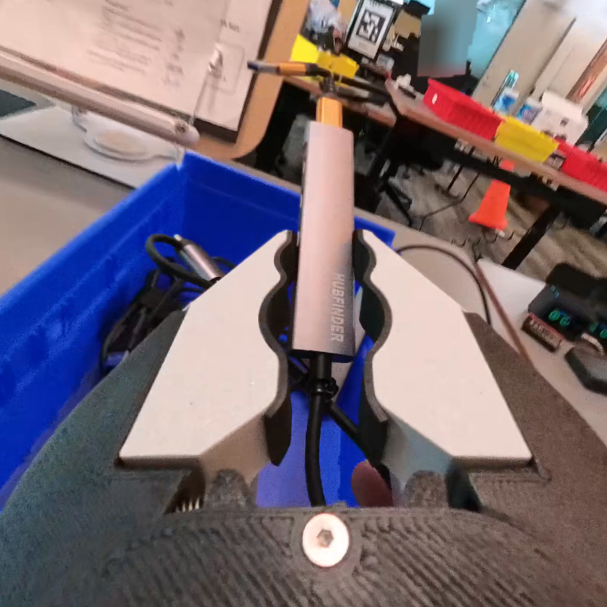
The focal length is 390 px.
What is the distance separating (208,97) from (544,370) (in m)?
0.51

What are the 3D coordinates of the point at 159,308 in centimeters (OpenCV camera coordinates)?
(-10.1, 0.2, 28.7)

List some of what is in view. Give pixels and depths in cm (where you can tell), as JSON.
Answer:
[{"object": "blue bin", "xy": [12, 347], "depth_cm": 18.7}, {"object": "slim grey USB hub", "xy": [323, 246], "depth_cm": 13.5}, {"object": "grey connector", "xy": [187, 261], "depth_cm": 27.1}, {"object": "orange plug", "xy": [328, 111], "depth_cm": 16.4}, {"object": "black cable", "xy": [316, 437]}]

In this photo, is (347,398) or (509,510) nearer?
(509,510)

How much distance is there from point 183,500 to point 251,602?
0.070ft

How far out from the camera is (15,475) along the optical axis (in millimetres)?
219

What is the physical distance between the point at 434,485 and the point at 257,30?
0.45 metres

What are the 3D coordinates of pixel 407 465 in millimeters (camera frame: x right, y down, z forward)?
(19, 29, 72)

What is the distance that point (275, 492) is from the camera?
0.855ft

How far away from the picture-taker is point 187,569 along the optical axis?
5.1cm

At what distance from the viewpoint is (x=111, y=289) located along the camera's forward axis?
27.0 centimetres

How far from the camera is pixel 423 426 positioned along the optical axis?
6.9cm

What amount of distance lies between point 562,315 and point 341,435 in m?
0.44

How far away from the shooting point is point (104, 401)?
7.6cm

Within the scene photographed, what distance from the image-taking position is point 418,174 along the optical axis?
145.82 inches

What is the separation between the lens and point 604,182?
5.540ft
